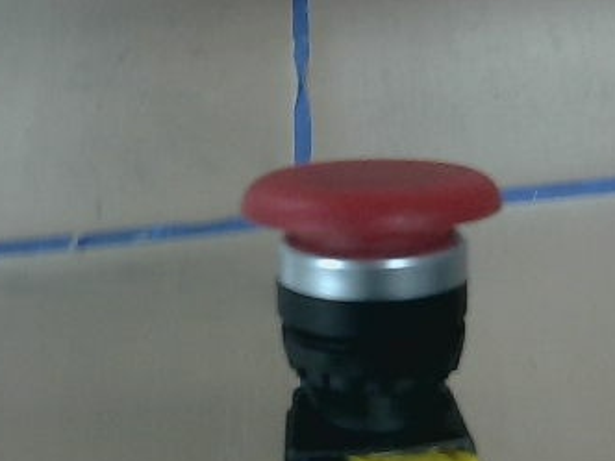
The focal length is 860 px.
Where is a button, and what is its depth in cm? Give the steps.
Location: (371, 219)
Edge pixels: (241, 209), (499, 209)
Apparent size = 499 - 241 = 258 px
Actual size ≈ 3.8 cm
Distance from the camera = focal length * actual size / apparent size = 860 * 3.8 / 258 = 12.7 cm
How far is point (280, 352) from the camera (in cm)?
44.0
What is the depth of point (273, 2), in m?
0.55
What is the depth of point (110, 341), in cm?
45.8
